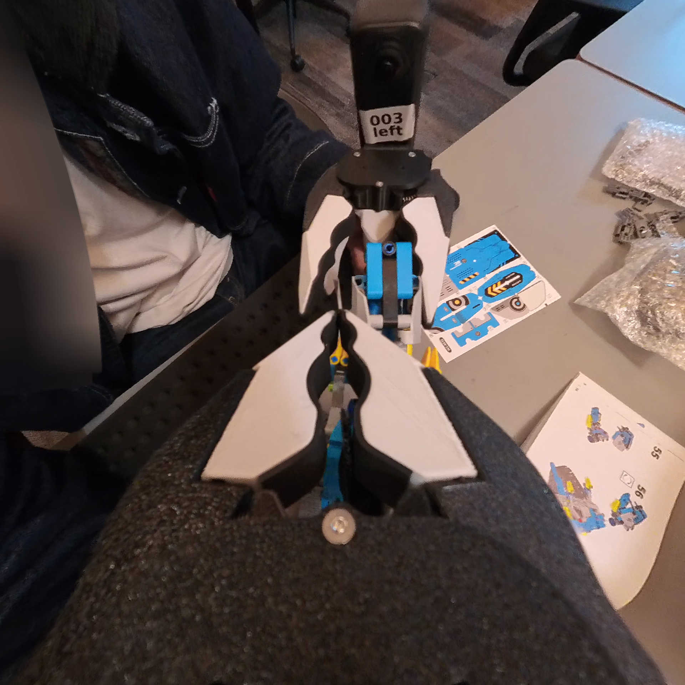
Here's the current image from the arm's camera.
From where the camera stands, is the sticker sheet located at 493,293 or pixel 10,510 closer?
pixel 10,510
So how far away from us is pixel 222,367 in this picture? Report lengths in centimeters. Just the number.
34.0
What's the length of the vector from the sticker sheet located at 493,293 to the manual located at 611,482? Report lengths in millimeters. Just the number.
228
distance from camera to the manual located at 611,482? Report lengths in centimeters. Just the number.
28.0
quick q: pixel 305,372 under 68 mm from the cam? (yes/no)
No
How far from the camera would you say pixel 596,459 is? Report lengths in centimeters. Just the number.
28.9
